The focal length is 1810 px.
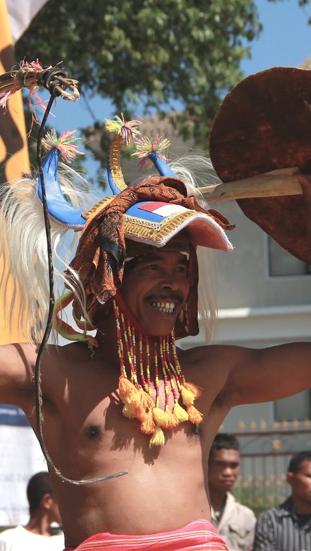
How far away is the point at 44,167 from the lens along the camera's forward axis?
692cm

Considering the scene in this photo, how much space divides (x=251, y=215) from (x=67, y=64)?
12.3m

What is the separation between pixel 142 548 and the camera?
5.96 meters

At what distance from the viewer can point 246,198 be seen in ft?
23.0

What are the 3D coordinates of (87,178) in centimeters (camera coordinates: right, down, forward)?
(-28, -39, 731)

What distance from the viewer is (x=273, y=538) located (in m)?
12.0

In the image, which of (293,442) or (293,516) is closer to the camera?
(293,516)

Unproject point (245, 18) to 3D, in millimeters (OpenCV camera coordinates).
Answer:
(1006, -2886, 20266)

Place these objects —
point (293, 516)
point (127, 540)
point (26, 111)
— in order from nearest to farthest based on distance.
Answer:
point (127, 540)
point (293, 516)
point (26, 111)

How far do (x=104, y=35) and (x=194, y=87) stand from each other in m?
1.13

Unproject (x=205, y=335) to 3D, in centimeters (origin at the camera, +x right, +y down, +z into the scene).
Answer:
(20, 24, 718)

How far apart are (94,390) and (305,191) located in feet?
3.48

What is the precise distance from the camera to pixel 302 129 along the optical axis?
6.49 meters

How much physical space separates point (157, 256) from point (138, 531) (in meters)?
1.01

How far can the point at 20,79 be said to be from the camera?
584 cm

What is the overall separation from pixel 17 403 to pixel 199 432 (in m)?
0.67

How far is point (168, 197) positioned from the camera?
6605 mm

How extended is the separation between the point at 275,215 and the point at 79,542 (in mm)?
1649

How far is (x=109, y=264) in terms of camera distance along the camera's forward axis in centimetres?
623

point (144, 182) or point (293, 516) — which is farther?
point (293, 516)

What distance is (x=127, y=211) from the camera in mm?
6488

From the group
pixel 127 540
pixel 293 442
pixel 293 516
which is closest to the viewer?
pixel 127 540
